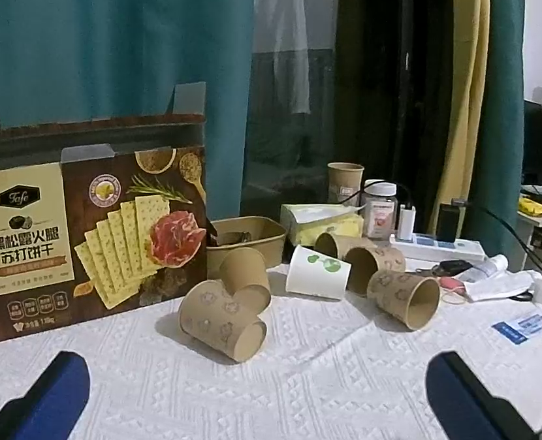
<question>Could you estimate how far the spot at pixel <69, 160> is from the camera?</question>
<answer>17.1 inches</answer>
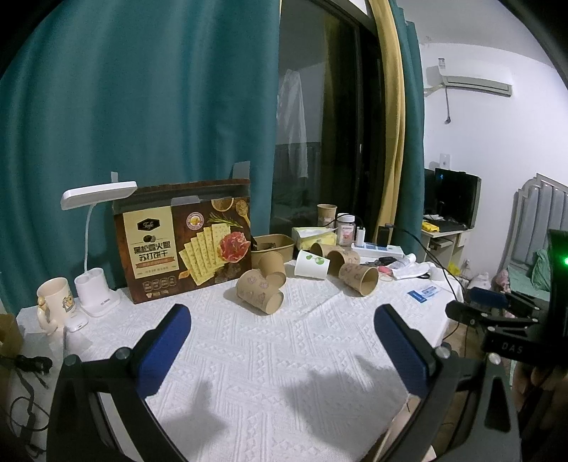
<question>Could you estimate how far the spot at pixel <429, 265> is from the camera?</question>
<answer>23.5 inches</answer>
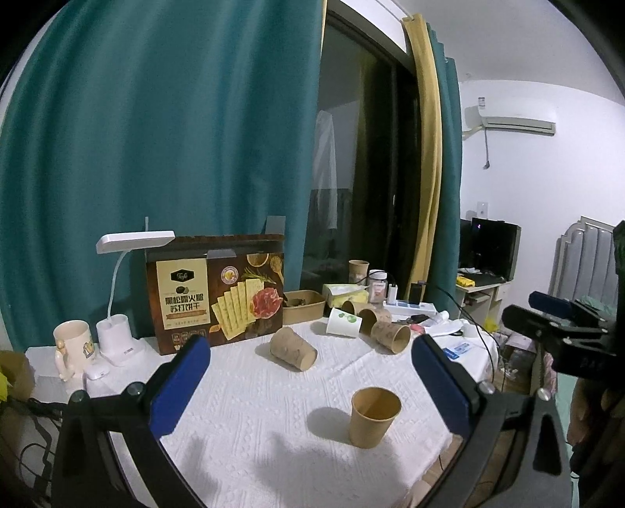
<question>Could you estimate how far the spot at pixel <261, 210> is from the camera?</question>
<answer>26.4 inches</answer>
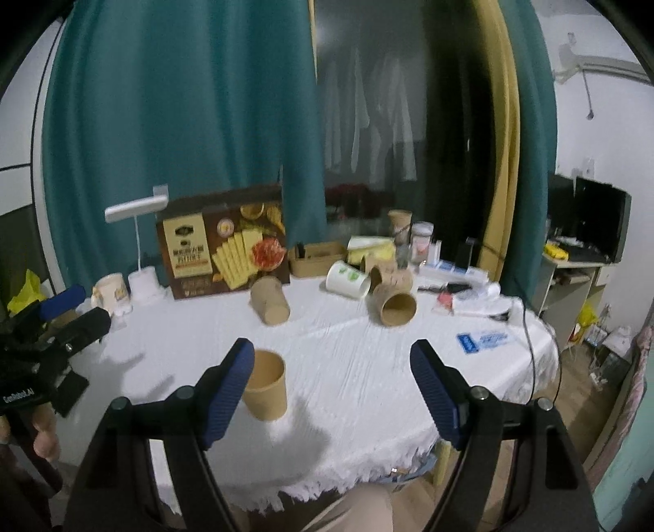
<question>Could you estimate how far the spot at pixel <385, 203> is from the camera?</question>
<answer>57.5 inches</answer>
